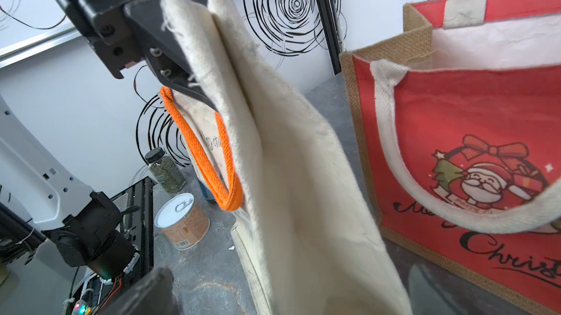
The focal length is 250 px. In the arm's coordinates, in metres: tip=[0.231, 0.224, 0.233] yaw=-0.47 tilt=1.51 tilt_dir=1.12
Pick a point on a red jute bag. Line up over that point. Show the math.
Red jute bag: pixel (501, 103)
Where the gripper would land: below the image
Gap right in the image ≈ 0.149 m
Gap up in the image ≈ 0.108 m
Image right, in the arm's axes = (cos(yaw), sin(yaw)) = (cos(-0.47), sin(-0.47)) = (0.892, -0.453)
Image up, in the arm's axes = (-sin(yaw), cos(yaw)) = (0.453, 0.892)
Move = gap right · image right + gap up · image up = 0.149 · (0.892, -0.453) + 0.108 · (0.453, 0.892) = (0.182, 0.029) m
Target = tip + move = (0.231, 0.224) + (0.182, 0.029) = (0.413, 0.253) m
Length of the move = √(0.182² + 0.029²) = 0.184 m
Lined up already (within 0.02 m)? 0.184 ≥ 0.02, so no
